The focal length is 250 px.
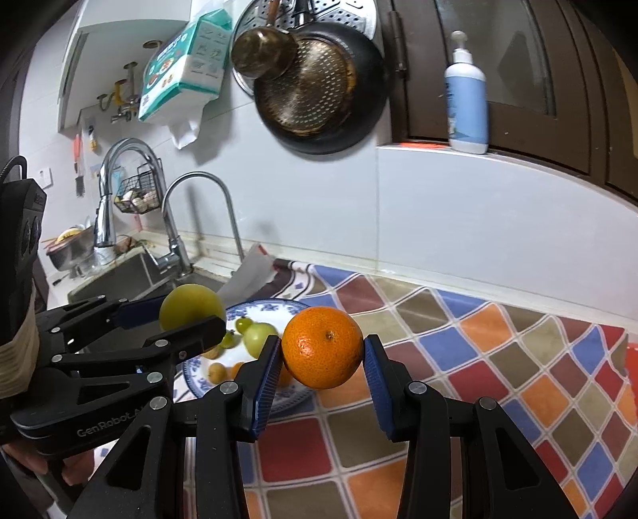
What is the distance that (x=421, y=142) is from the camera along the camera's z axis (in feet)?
1.050

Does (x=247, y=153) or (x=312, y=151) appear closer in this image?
(x=312, y=151)

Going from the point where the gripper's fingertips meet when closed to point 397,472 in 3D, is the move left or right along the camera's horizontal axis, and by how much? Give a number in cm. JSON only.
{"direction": "right", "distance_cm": 6.9}

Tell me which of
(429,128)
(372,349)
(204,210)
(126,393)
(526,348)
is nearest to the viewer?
(126,393)

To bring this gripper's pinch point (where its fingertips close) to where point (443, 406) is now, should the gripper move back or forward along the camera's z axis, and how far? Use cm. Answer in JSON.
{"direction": "back", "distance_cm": 6.4}

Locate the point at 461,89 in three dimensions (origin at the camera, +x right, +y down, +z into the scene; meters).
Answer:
(0.179, -0.239, 0.211)

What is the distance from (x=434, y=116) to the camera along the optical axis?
29.5cm

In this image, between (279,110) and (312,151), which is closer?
(279,110)

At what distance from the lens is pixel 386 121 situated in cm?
31.8

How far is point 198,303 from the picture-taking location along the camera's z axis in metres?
0.150

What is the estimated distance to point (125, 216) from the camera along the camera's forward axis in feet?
2.637

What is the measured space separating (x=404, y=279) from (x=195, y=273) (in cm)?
50.9

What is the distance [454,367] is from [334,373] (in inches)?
9.51

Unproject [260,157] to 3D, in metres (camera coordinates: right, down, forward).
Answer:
(-0.114, -0.219, 0.412)

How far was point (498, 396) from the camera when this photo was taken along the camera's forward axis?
21.3 centimetres

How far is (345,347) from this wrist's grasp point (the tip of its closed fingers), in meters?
0.024

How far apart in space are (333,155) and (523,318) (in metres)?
0.383

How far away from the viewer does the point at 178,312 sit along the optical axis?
0.142 metres

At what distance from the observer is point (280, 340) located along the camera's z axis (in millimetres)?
118

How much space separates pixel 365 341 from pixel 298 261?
36.3cm

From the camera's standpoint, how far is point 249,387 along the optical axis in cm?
7.9

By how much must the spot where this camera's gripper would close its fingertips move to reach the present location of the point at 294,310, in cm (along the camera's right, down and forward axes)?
(-4.6, 1.9, 25.6)

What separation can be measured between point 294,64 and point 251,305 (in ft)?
1.259

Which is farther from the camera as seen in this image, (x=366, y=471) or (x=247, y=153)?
(x=247, y=153)

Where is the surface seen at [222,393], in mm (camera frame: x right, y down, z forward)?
(-34, 40, 73)

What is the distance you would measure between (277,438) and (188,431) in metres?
0.189

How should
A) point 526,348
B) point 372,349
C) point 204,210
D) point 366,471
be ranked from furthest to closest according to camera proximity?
point 204,210 > point 526,348 > point 366,471 > point 372,349
